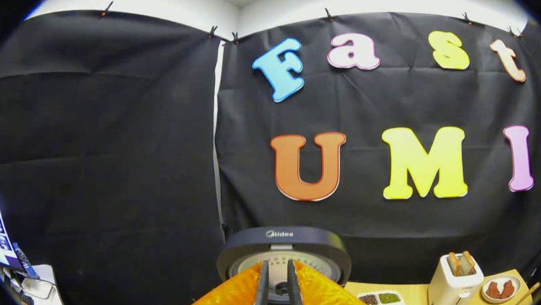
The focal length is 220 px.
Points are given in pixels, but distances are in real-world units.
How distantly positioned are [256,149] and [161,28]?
2.948ft

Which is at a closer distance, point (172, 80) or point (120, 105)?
point (120, 105)

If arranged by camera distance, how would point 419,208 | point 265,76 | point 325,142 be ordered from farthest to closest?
point 265,76, point 325,142, point 419,208

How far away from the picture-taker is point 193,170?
922 mm

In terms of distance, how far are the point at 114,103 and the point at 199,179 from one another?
56.0cm

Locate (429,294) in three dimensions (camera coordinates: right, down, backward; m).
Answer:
(0.449, 0.450, -0.330)

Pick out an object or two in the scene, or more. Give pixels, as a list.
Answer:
- lid (284,247)

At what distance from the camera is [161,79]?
82.9 centimetres

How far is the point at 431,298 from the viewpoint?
0.991ft

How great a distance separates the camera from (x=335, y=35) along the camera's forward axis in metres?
0.842

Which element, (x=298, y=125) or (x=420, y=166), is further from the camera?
(x=298, y=125)

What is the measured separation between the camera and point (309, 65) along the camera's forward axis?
0.897m

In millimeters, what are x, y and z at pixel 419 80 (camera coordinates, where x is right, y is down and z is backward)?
(583, -346, -642)

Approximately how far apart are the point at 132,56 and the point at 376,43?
42.92 inches

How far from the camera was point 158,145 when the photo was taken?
80.8cm

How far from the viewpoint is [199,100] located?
98.3cm

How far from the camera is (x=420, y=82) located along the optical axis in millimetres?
640

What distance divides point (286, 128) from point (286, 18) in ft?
3.298
